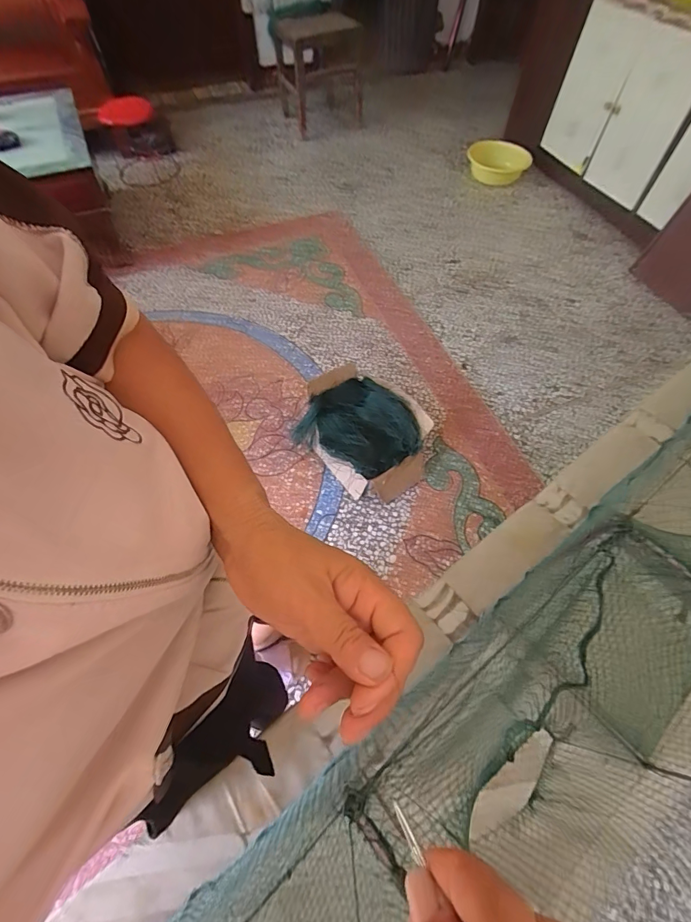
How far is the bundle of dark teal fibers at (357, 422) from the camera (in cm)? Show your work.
Edges: (310, 397), (418, 452)
Physical span ~ 40.4 cm
Apparent span = sqrt((418 - 310)**2 + (452 - 397)**2) = 121 px
Focal length ~ 400 px
Depth = focal length * physical span / apparent span = 400 * 40.4 / 121 = 133.6 cm
